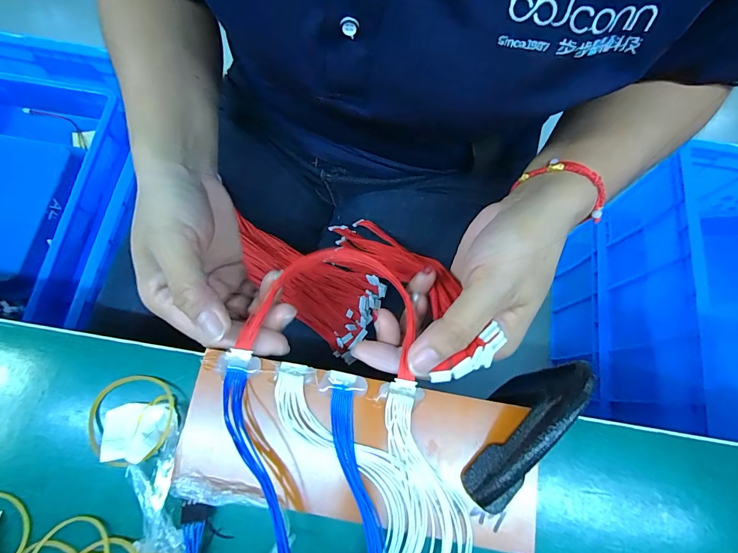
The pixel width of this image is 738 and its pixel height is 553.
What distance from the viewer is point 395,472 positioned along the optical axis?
201 millimetres

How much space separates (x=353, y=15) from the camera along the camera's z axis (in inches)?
8.16

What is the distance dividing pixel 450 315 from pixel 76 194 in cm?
65.0

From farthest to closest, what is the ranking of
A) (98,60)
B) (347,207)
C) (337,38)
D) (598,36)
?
(98,60) > (347,207) > (337,38) > (598,36)

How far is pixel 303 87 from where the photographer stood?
26.3 centimetres

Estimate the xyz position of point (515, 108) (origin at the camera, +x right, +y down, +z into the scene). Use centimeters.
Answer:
(9.4, -10.8, 24.2)

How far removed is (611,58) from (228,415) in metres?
0.284

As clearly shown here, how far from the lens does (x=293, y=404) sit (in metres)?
0.208

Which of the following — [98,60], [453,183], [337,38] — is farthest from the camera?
[98,60]

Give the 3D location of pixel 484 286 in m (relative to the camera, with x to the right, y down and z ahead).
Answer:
(0.062, 0.005, 0.201)

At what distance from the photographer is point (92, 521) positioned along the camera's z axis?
19.9 cm

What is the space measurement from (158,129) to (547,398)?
305 mm

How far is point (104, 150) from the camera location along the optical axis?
2.094ft

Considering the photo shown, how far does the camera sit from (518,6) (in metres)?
0.189

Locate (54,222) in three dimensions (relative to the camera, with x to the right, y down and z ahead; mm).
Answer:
(-497, -85, 594)

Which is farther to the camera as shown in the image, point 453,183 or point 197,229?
point 453,183

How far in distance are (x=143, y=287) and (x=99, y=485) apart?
0.111 metres

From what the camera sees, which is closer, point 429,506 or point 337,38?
point 429,506

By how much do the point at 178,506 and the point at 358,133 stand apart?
293 mm

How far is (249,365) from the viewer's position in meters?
0.214

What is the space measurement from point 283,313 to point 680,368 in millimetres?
632

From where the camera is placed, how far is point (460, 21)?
7.83 inches

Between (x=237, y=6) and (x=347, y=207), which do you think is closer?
(x=237, y=6)
